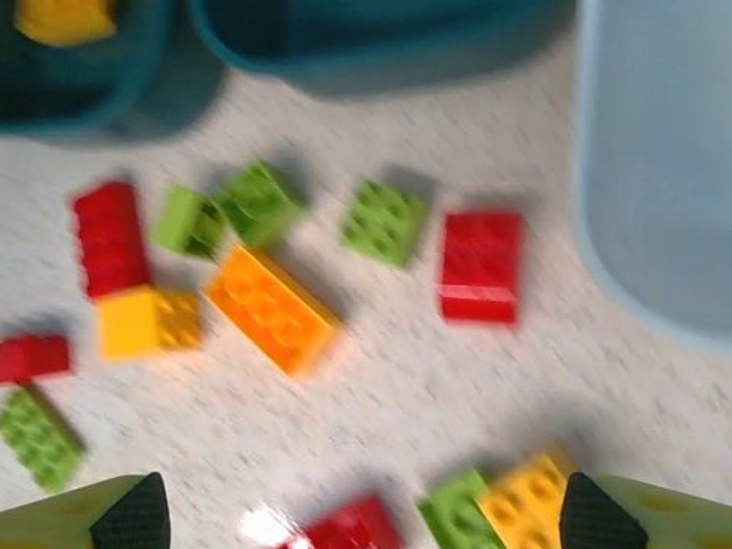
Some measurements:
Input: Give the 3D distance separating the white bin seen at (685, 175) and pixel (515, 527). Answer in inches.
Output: 5.8 in
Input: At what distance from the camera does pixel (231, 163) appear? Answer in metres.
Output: 0.314 m
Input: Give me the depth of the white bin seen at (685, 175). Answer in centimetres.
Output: 23.0 cm
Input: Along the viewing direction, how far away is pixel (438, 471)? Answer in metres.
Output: 0.257 m
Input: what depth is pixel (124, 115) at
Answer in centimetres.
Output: 27.0 cm
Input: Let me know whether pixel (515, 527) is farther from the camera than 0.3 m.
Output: no
